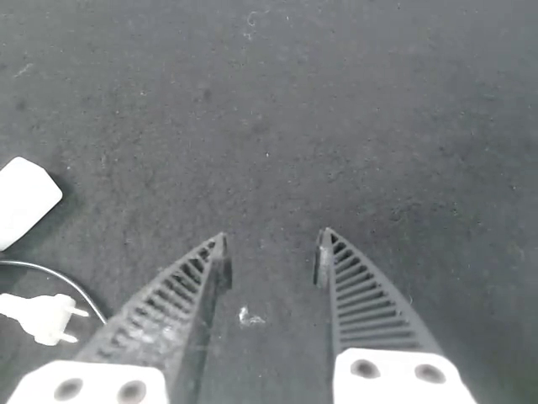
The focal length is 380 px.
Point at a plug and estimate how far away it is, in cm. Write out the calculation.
Location: (42, 318)
Endpoints: (44, 295), (44, 344)
Span in pixels = 344 - 295 = 49 px
Physical span ≈ 2.4 cm
Depth = focal length * physical span / span in pixels = 380 * 2.4 / 49 = 18.6 cm
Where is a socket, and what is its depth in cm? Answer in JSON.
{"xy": [24, 201], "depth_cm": 22.3}
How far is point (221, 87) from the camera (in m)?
0.244
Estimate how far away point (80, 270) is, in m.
0.208
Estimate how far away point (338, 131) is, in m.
0.217
